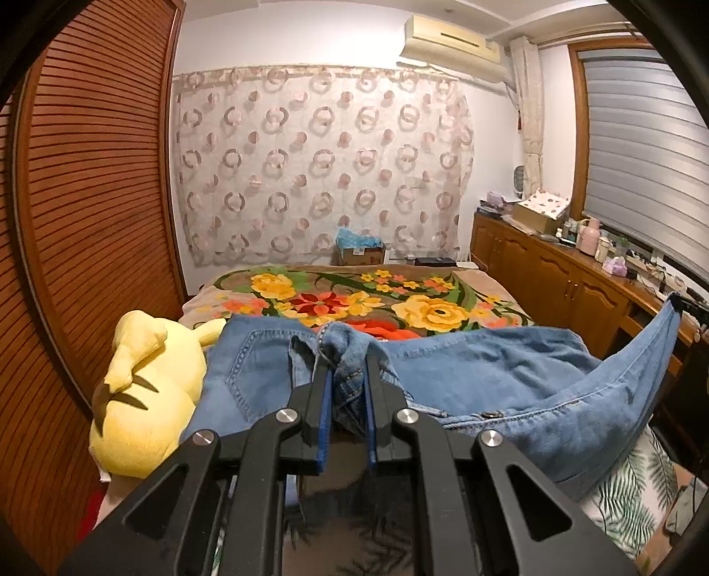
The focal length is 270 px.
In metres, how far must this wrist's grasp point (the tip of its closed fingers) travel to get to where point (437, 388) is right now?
0.245

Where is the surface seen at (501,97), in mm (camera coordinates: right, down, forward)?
(1303, -1677, 1556)

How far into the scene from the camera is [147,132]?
2.043 ft

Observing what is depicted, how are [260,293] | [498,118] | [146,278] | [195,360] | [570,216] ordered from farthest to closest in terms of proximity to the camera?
[498,118] → [570,216] → [260,293] → [146,278] → [195,360]

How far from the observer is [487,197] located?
1.904 metres

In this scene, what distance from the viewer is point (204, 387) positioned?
274 millimetres

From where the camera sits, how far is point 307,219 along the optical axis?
1.897 metres

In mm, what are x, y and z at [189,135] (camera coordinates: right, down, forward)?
(-1109, -1139, 1446)

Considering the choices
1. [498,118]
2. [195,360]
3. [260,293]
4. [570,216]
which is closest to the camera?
[195,360]

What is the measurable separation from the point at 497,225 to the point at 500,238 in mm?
107

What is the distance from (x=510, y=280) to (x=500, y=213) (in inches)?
20.92

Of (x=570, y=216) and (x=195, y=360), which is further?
(x=570, y=216)

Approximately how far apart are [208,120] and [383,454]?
210.3cm

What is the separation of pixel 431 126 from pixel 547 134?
0.956 meters

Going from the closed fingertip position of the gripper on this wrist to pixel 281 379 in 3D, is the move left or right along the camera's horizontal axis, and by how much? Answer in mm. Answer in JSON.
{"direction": "left", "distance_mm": 76}

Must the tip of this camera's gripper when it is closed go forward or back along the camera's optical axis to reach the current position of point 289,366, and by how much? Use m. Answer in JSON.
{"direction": "forward", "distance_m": 0.188}

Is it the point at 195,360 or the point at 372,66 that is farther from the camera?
the point at 372,66

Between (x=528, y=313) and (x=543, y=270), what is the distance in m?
0.309

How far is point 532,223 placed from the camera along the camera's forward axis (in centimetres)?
148.5

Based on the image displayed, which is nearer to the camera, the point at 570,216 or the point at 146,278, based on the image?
the point at 146,278

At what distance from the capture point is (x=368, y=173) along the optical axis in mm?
1801

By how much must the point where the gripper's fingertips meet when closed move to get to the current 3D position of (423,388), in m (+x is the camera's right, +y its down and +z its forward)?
(0.099, 0.083, 0.199)

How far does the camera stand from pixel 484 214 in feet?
6.352

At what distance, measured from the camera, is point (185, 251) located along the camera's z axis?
1833 millimetres

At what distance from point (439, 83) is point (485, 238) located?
4.237ft

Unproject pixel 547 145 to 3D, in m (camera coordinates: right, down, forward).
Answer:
(1.537, -1.162, 1.425)

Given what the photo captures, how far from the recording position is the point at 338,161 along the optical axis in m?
1.736
